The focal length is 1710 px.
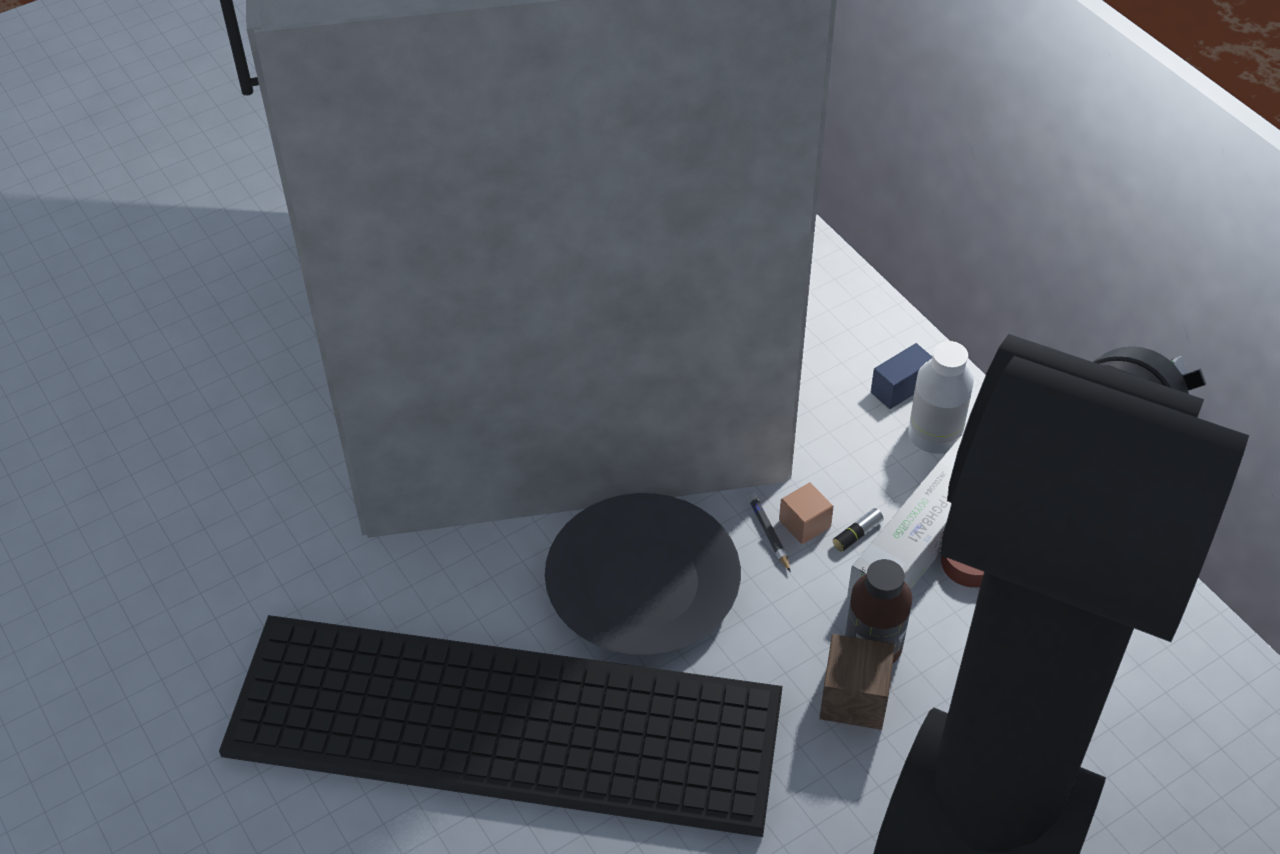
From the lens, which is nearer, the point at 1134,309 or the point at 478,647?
the point at 478,647

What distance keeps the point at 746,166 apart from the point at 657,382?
0.768ft

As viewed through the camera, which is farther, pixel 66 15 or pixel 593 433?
pixel 66 15

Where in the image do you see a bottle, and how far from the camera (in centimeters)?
[941,399], 149.6 centimeters

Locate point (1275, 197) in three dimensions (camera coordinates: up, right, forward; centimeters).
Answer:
(21.1, 58.4, 157.0)

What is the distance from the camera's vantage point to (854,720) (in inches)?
53.88

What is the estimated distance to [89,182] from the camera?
1.798 metres

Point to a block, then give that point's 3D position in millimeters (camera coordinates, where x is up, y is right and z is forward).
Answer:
(898,375), at (47, 237, 1568)

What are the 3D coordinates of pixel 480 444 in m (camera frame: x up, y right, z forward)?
(-0.015, -0.133, 1.426)

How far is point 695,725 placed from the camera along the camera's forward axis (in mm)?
1361

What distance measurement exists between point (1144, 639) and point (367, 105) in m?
0.773

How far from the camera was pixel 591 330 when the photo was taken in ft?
4.401

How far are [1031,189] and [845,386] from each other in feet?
1.403

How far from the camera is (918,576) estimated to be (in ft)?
4.782

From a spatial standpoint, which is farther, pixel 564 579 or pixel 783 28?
pixel 564 579

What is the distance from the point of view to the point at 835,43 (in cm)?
209.2

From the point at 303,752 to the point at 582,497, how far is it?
0.329 meters

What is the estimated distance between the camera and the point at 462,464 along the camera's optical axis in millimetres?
1442

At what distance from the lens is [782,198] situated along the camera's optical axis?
4.151 ft
